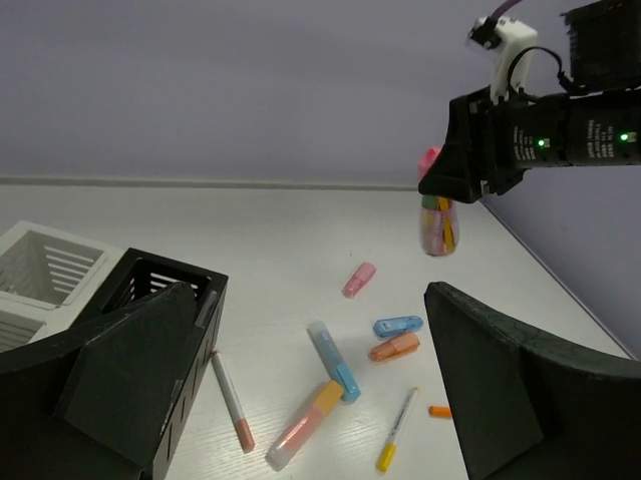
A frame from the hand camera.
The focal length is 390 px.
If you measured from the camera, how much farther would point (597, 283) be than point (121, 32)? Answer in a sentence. Seen from the camera, point (597, 283) lies further off than point (121, 32) by about 249 millimetres.
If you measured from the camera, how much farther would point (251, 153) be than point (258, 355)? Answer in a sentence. Seen from the camera, point (251, 153) lies further off than point (258, 355) by about 259 millimetres.
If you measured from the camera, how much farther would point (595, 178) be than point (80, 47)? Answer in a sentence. Seen from the camera, point (595, 178) lies further off than point (80, 47) by about 250 millimetres.
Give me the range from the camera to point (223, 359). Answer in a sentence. Looking through the camera, point (223, 359) is about 476 millimetres away.
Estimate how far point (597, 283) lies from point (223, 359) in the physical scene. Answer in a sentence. The segment joining point (223, 359) and point (597, 283) has a length of 772 millimetres.
